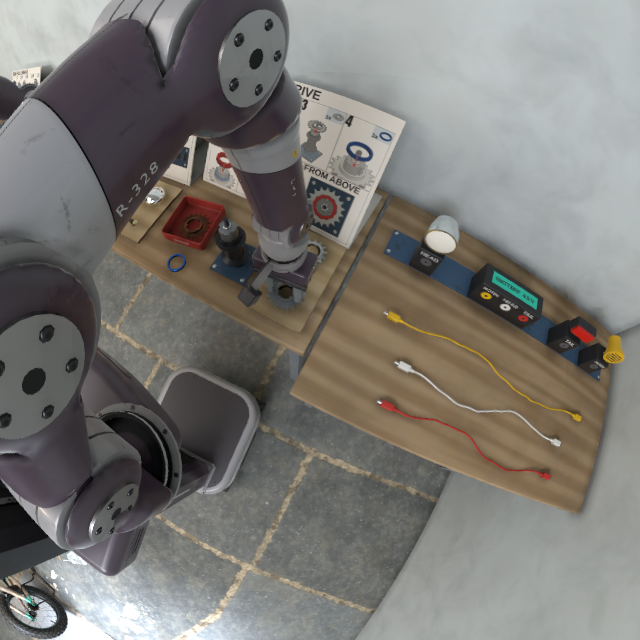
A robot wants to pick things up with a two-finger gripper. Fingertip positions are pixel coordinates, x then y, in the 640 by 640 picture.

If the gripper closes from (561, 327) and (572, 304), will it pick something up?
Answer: No

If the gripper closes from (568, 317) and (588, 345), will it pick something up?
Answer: Yes

